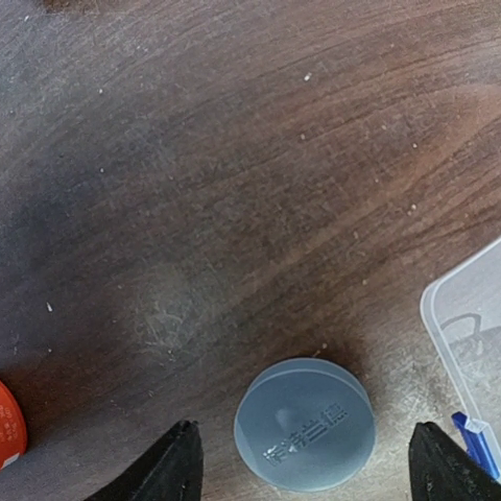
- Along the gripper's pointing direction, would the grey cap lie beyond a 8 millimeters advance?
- yes
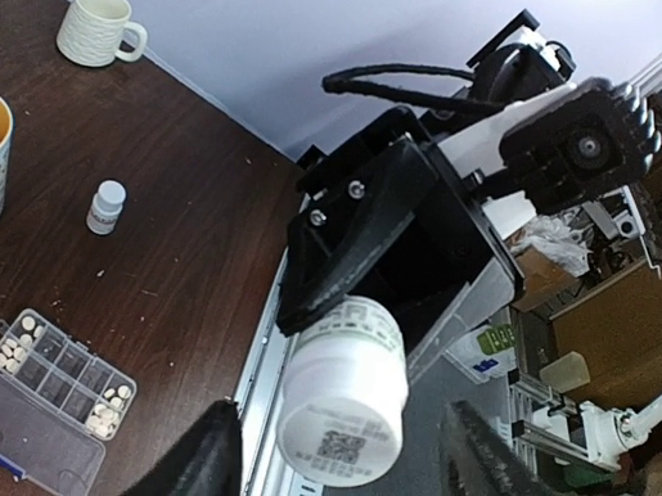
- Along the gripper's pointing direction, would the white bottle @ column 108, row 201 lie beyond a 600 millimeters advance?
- no
